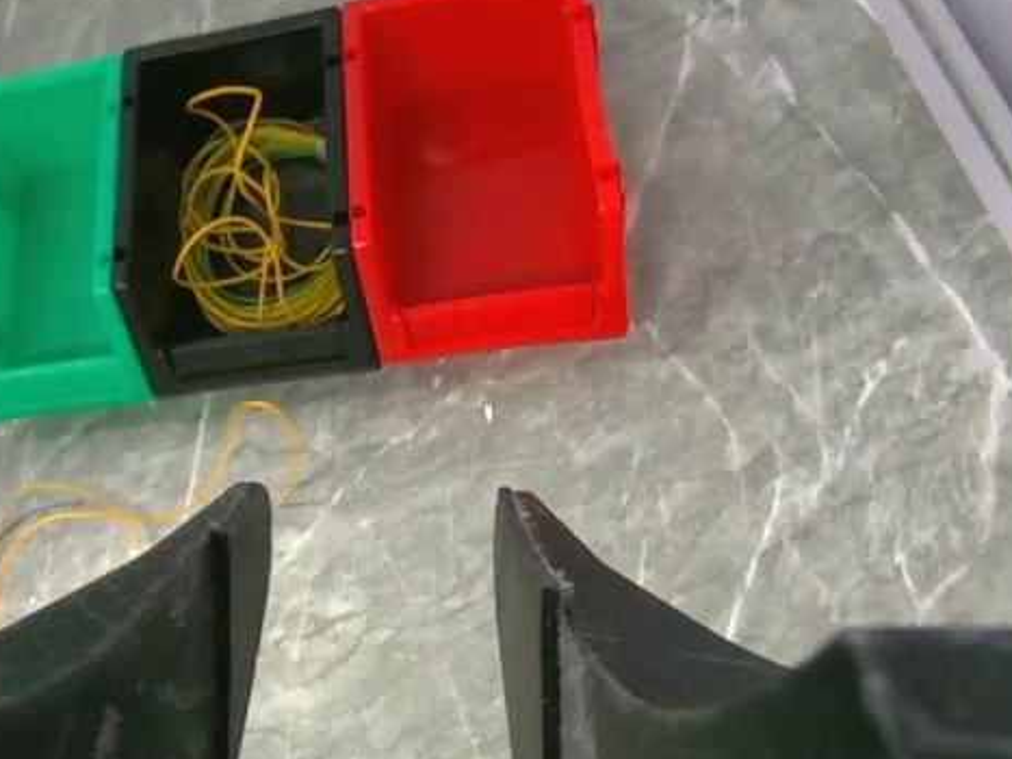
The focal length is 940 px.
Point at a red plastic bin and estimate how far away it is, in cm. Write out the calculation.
Location: (501, 315)
Edge pixels: (349, 177), (612, 146)
Span in pixels = √((612 − 349)² + (177 − 146)²) = 265 px
Real span ≈ 12.0 cm
Depth = focal length × real span ÷ span in pixels = 940 × 12.0 ÷ 265 = 42.6 cm
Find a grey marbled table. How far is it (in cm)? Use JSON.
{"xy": [826, 445], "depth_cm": 43.4}
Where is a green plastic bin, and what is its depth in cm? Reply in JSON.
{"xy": [24, 369], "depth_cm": 48.7}
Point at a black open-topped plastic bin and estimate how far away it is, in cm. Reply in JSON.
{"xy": [230, 37], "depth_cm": 48.6}
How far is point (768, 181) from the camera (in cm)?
48.1
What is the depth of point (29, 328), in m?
0.55
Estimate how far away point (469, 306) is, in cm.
44.3
